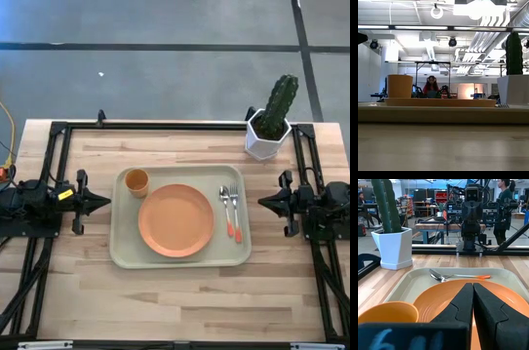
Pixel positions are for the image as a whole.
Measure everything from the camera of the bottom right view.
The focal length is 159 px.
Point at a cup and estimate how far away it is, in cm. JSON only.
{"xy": [388, 313], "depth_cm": 22.8}
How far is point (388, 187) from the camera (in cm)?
53.2
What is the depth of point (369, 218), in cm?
511.6
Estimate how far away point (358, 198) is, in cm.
474.2
